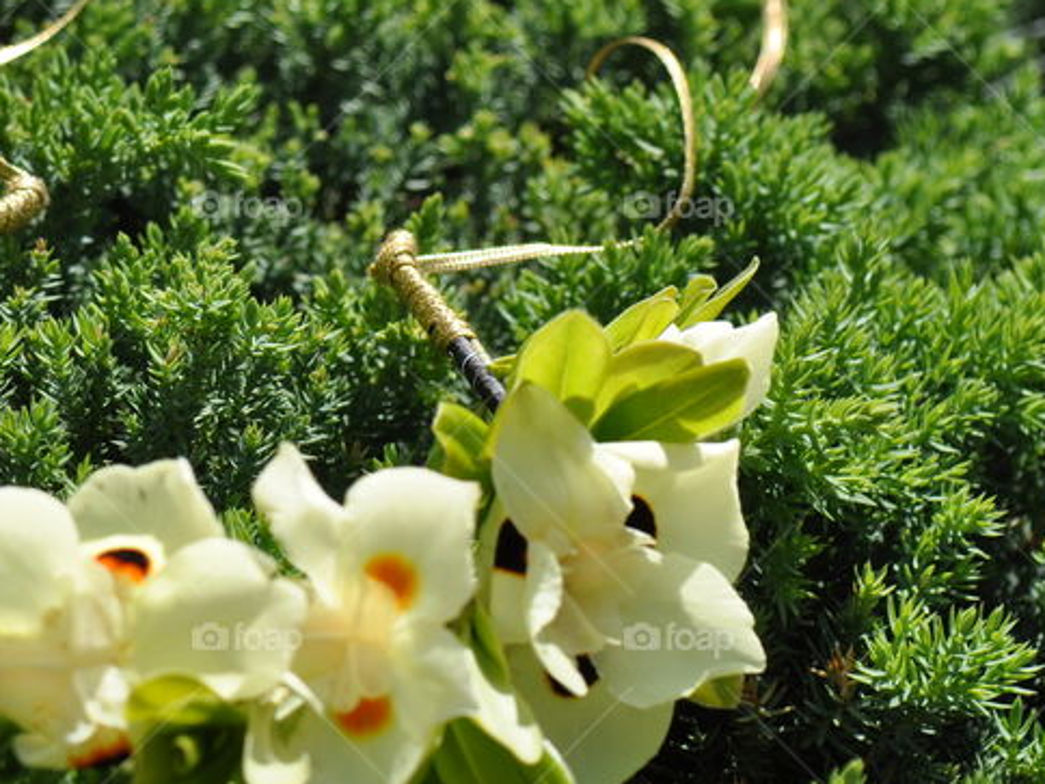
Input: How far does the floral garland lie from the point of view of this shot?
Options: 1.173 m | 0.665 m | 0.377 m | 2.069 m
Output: 0.377 m
